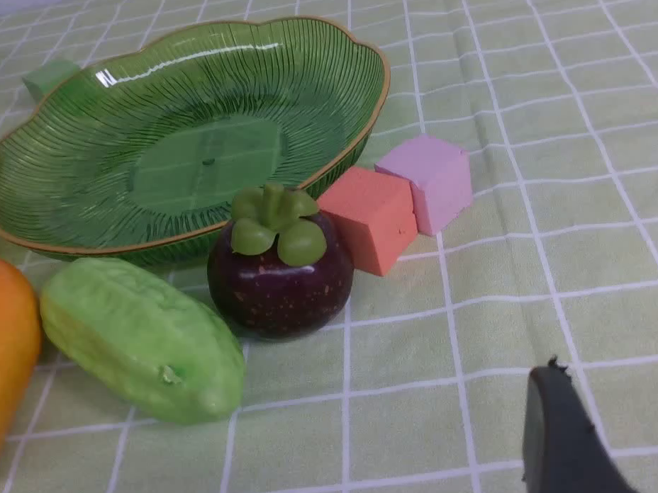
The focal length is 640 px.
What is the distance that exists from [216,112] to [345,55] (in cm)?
10.4

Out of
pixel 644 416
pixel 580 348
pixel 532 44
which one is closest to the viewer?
pixel 644 416

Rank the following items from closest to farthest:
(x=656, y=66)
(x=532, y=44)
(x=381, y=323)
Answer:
(x=381, y=323) → (x=656, y=66) → (x=532, y=44)

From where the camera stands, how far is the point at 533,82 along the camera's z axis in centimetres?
40.8

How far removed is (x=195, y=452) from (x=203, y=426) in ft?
0.040

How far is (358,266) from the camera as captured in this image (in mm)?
318

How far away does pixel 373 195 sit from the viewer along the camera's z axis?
11.93 inches

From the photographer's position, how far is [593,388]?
0.241 meters

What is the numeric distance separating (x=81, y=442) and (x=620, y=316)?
235mm

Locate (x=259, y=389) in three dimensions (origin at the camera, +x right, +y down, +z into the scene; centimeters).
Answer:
(-3.0, 6.2, 27.9)

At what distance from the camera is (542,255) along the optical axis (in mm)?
297

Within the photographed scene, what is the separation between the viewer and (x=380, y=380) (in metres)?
0.267

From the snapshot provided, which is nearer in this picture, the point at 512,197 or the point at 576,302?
the point at 576,302

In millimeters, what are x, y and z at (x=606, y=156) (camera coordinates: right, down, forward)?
(148, -48, 337)

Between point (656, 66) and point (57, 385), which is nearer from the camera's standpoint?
point (57, 385)

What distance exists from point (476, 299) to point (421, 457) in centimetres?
8.0

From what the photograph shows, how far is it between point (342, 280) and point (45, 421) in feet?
0.483

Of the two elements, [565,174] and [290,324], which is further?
[565,174]

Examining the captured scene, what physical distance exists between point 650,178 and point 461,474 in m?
0.186

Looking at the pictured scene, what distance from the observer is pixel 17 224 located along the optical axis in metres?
0.374

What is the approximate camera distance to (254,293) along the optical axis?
0.266 m

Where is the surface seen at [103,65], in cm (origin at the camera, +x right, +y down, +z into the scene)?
(-15.9, -12.9, 47.3)

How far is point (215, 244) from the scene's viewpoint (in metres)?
0.283
